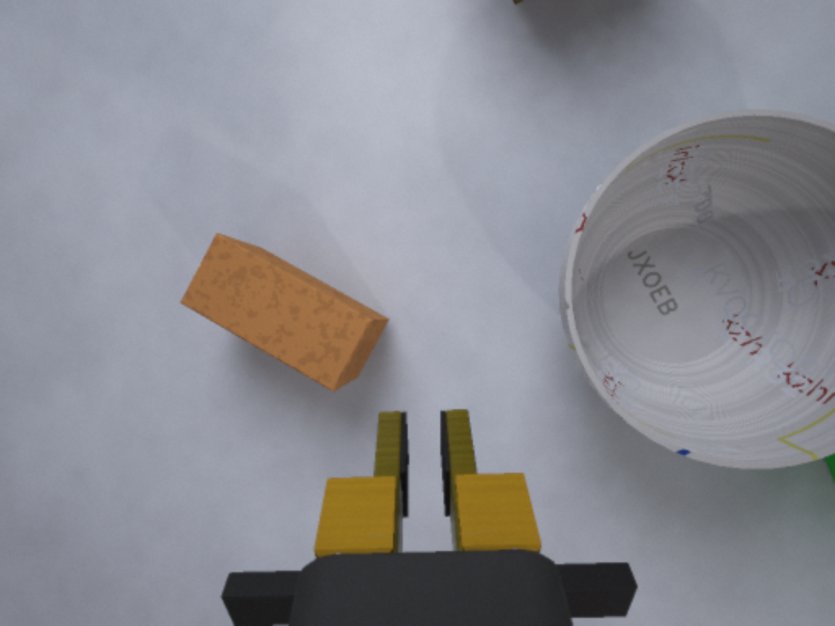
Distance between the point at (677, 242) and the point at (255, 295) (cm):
19.7 centimetres
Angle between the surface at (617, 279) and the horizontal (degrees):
0°
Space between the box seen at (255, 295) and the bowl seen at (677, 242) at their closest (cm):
7.5 centimetres
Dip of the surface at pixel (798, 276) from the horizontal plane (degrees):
50°
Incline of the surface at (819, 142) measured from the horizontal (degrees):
87°
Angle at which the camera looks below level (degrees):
84°
